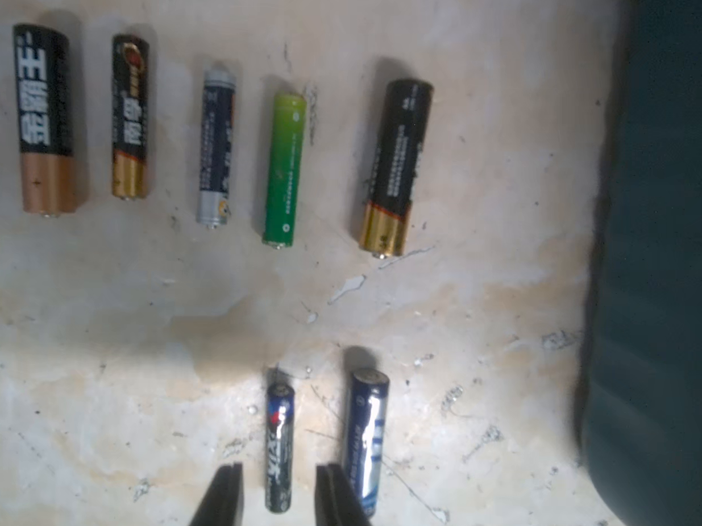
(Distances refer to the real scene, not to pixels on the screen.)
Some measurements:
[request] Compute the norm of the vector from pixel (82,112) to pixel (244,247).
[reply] 6.4cm.
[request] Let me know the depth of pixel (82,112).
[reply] 10.7cm.
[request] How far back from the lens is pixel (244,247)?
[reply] 12.4cm.
